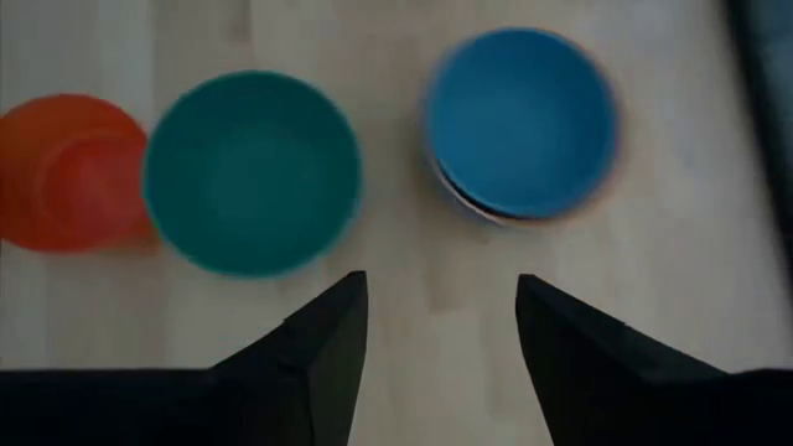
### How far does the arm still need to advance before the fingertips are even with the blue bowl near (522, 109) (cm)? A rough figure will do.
~25 cm.

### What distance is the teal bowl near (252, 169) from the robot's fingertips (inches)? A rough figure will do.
~10 in.

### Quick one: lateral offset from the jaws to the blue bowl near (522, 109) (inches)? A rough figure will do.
Right 4 in.

